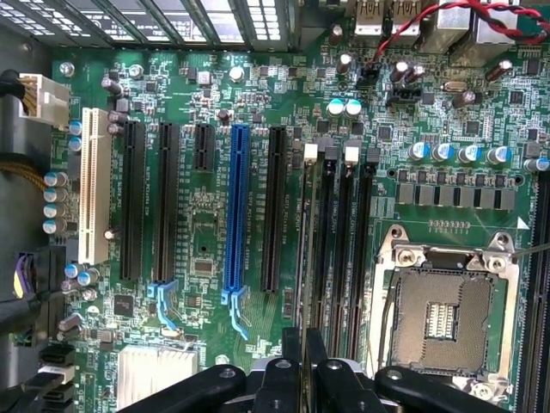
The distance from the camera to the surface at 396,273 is 186 millimeters.
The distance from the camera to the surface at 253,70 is 189 millimeters.
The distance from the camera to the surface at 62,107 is 190 millimeters.
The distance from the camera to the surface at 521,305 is 183 millimeters.
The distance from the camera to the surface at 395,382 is 91 millimeters.
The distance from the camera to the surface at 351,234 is 187 millimeters.
